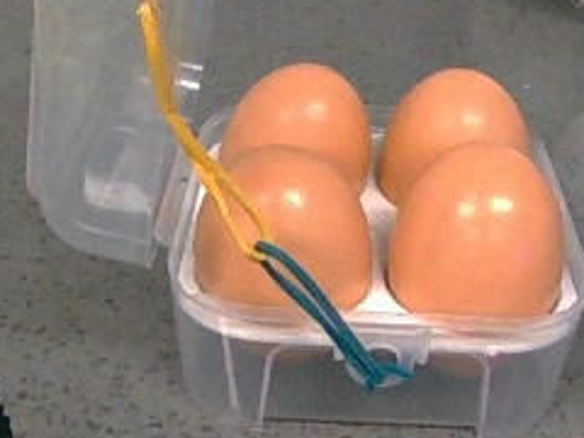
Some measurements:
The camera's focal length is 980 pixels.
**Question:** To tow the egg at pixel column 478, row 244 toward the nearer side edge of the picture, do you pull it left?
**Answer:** No.

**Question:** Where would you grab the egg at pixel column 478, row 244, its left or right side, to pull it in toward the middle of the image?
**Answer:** Left.

